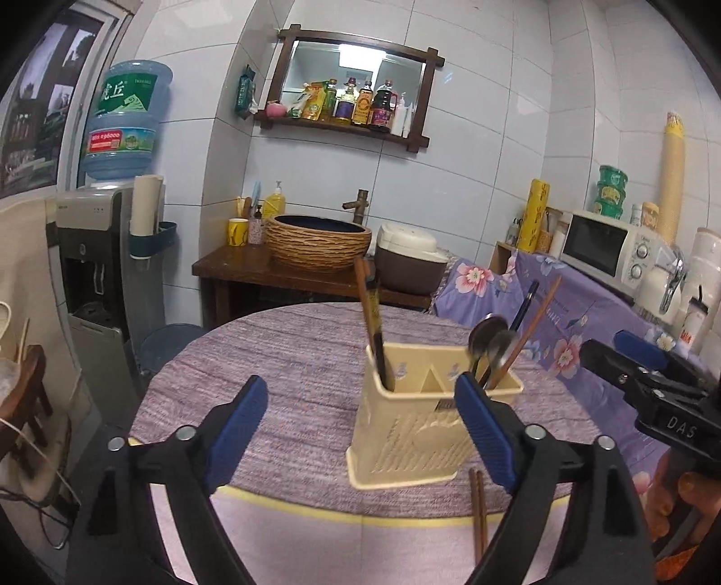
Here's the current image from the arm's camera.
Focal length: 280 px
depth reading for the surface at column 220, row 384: 0.350 meters.
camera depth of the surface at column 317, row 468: 0.267 meters.
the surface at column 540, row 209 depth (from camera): 1.027 meters.
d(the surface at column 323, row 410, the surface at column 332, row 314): 0.298 meters.
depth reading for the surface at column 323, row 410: 0.355 meters.
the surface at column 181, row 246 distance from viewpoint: 0.792 meters.
